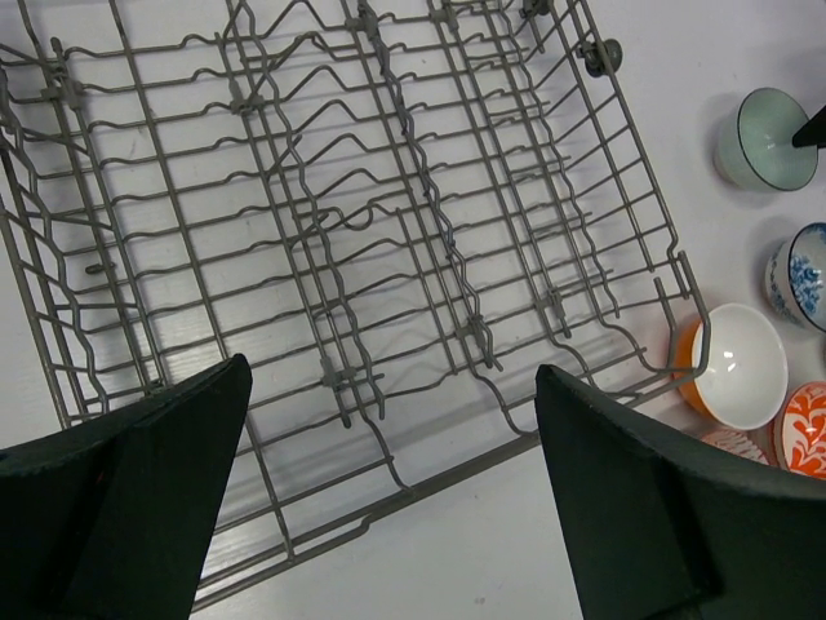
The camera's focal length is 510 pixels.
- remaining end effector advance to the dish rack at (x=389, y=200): 10.7 in.
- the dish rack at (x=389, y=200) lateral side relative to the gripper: Left.
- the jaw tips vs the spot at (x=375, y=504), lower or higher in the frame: Higher.
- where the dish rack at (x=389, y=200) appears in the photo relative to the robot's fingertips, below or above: Above.
